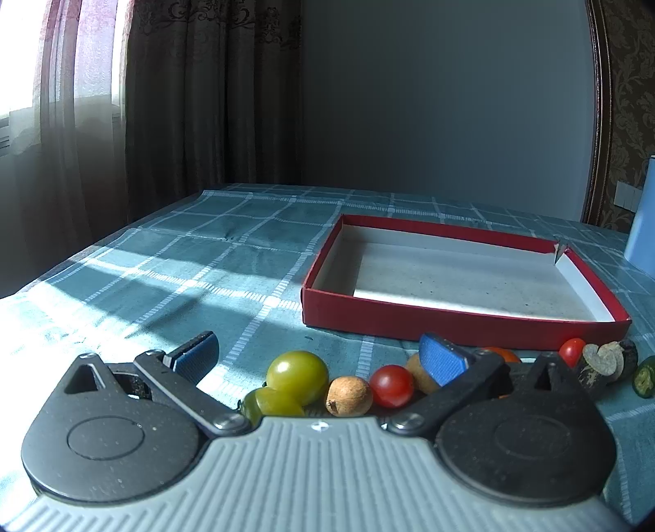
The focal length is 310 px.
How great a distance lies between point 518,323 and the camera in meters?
0.186

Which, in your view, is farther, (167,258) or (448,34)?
(448,34)

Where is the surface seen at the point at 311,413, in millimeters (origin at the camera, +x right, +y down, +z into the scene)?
(-5, 85, 155)

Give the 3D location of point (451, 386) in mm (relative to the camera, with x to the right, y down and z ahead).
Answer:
(36, 35, 74)

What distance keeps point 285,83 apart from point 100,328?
4.096ft

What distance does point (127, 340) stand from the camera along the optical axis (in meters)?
0.196

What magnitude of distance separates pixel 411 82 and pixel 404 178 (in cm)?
39.9

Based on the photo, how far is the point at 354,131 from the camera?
118.8 cm

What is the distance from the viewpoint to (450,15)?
81.7cm

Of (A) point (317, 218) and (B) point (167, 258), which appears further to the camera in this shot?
(A) point (317, 218)

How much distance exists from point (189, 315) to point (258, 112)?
1068mm

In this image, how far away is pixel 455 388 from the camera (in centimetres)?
7.3

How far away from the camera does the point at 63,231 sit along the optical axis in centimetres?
55.9

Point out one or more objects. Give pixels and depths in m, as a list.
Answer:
- red cherry tomato (392, 386): 0.157 m
- brown longan (349, 396): 0.149 m
- shallow red box (463, 327): 0.200 m
- green tomato (298, 377): 0.153 m

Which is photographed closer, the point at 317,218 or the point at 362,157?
the point at 317,218

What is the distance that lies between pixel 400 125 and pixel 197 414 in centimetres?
122.8

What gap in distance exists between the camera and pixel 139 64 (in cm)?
62.1

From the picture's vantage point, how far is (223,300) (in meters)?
0.259
